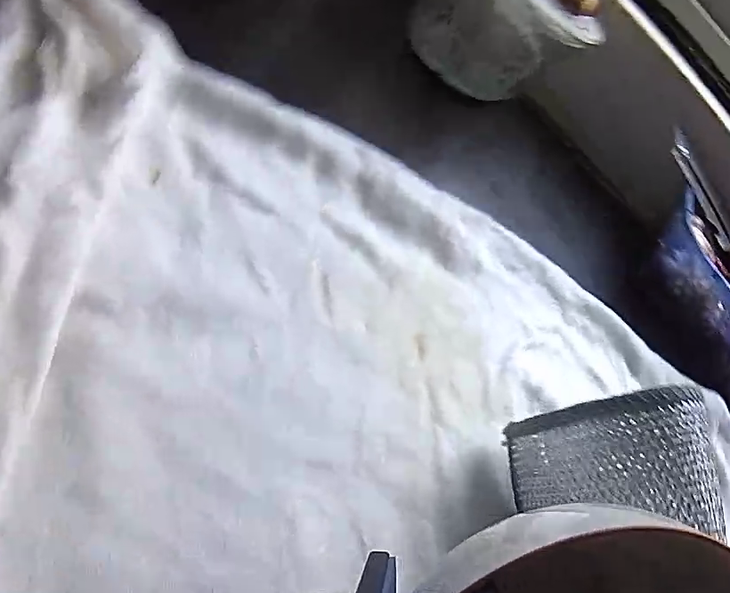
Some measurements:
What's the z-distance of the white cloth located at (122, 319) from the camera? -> 18.8 centimeters
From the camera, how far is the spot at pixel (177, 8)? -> 28.6 centimeters
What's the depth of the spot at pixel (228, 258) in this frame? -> 22.6 centimeters
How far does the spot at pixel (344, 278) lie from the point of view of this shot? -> 25.3 centimeters
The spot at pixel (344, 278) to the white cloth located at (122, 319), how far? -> 9.2 centimeters
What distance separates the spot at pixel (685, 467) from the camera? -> 18.7 centimeters
